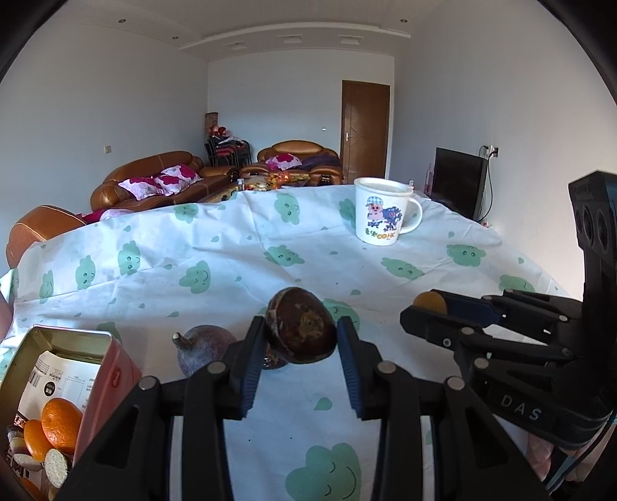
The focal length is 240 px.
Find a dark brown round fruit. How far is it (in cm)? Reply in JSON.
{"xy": [303, 326], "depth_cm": 11.1}
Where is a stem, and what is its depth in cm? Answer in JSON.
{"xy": [181, 341], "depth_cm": 13.1}
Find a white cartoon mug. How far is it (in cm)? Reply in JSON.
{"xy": [380, 222], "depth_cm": 35.0}
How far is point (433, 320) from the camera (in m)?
0.12
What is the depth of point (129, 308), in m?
0.22
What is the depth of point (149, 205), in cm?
172.9
